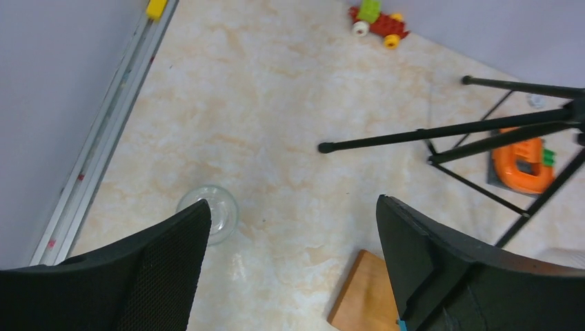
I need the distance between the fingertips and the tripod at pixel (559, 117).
30.6 cm.
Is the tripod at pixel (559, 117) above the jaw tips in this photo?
Yes.
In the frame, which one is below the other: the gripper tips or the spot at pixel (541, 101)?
The gripper tips.
